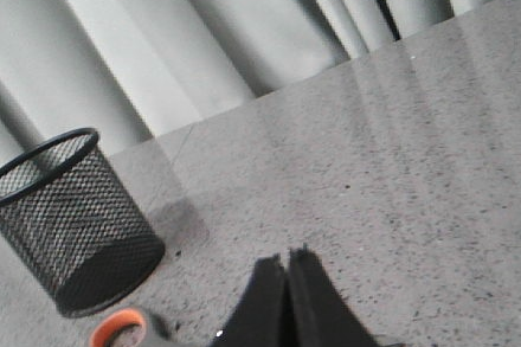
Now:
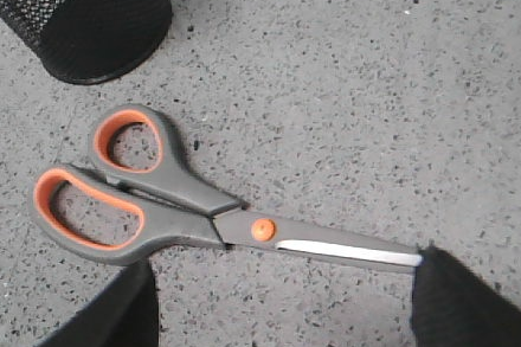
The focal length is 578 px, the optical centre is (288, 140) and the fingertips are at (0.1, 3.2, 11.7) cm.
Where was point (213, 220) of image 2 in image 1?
out of view
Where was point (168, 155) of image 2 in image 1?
[150, 331]
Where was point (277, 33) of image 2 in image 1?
[245, 236]
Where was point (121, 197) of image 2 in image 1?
out of view
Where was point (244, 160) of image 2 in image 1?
[217, 324]
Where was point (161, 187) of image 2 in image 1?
out of view
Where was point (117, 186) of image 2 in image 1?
out of view
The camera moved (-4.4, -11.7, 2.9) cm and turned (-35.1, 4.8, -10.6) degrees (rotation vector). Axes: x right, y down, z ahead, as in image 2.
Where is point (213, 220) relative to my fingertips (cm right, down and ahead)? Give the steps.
Same point in image 1: out of view, so can't triangulate
Depth ≈ 25.7 cm
Right of the camera = (x - centre x) × depth / focal length = (213 - 288) × 25.7 / 578 = -3.3 cm
Down from the camera = (y - centre y) × depth / focal length = (220 - 140) × 25.7 / 578 = 3.6 cm
From the fingertips = (right, down, depth) - fingertips = (-3.3, 3.6, 25.7) - (0.1, 3.2, 11.7) = (-3.4, 0.4, 14.0) cm
Between the fingers? no
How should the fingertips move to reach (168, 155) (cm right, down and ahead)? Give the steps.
Same point in image 1: (150, 331)
Lens distortion: small
With the camera's turn undone = (150, 331) rotated by (35.1, -4.8, 10.6) degrees = (96, -68)
Shift in y = -68 - 155 = -223 px
Pixels from centre = -68 - 140 = -208 px
Depth = (focal length × move down - pixels from centre × move ahead) / shift = (578 × (-11.7) - (-208) × 2.9) / (-223) = (-6762.6 - (-603.2)) / (-223) = -6159.4 / (-223) = 27.6 cm
Right of the camera = (x - centre x) × depth / focal length = (168 - 288) × 27.6 / 578 = -5.7 cm
Down from the camera = (y - centre y) × depth / focal length = (155 - 140) × 27.6 / 578 = 0.7 cm
From the fingertips = (right, down, depth) - fingertips = (-5.7, 0.7, 27.6) - (0.1, 3.2, 11.7) = (-5.8, -2.5, 15.9) cm
Between the fingers? no
